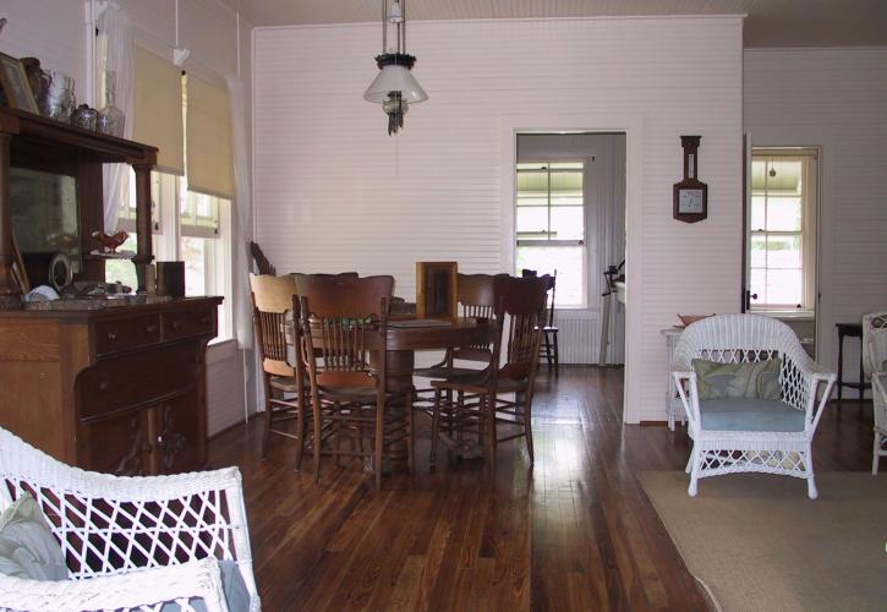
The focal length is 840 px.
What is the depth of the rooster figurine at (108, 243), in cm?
371.1
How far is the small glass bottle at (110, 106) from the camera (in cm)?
360.0
